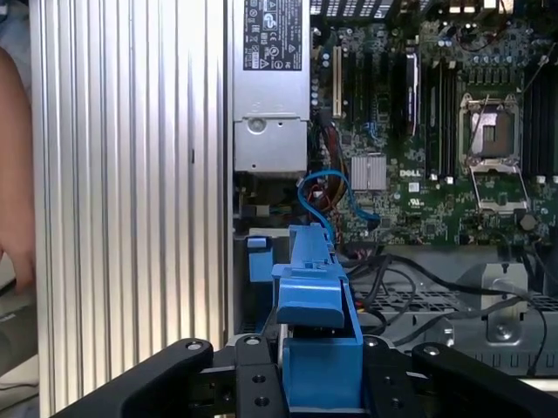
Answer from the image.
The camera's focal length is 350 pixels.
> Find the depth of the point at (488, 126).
About 43.2 centimetres.
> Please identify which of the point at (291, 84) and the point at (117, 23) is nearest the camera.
The point at (291, 84).
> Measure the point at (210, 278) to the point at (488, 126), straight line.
About 40.9 centimetres.
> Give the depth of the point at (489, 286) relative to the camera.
About 36.0 centimetres.
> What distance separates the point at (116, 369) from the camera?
About 46.4 centimetres.
